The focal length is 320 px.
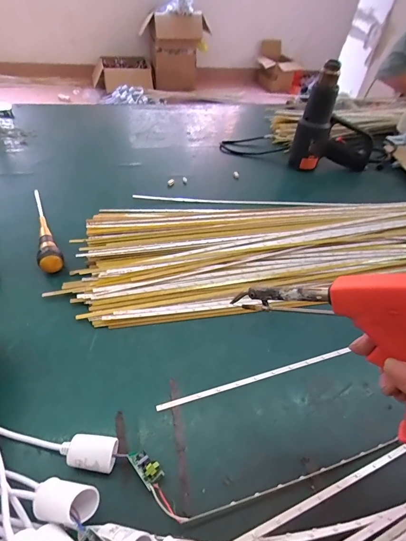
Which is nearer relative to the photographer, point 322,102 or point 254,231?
point 254,231

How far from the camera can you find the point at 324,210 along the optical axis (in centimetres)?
59.2

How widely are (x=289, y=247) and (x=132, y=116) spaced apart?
2.366 feet

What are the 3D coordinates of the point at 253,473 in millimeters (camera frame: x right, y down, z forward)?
(52, 209, 330)

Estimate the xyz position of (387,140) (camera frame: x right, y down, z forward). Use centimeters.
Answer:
(49.9, -35.2, 86.7)

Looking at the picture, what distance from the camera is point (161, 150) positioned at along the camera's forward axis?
0.819 metres

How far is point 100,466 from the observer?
12.19 inches

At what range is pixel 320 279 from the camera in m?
0.519

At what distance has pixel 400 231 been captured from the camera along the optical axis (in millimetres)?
555

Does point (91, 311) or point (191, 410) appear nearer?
point (191, 410)

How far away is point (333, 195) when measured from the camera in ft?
2.665

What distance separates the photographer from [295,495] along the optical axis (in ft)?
1.057

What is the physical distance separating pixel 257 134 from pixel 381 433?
1123 mm

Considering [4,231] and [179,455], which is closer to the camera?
[179,455]

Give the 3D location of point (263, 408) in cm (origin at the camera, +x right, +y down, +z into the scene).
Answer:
(7.1, 16.3, 37.7)

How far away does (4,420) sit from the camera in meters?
0.344

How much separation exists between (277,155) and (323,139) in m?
0.123

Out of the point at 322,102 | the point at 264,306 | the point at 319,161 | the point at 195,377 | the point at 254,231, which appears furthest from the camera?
the point at 319,161

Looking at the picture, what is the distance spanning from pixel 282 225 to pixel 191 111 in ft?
2.215

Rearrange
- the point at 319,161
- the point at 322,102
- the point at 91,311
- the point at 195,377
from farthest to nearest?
1. the point at 319,161
2. the point at 322,102
3. the point at 91,311
4. the point at 195,377

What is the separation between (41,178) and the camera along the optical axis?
0.696m

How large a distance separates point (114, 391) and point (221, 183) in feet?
1.716

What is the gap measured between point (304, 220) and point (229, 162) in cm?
30.9
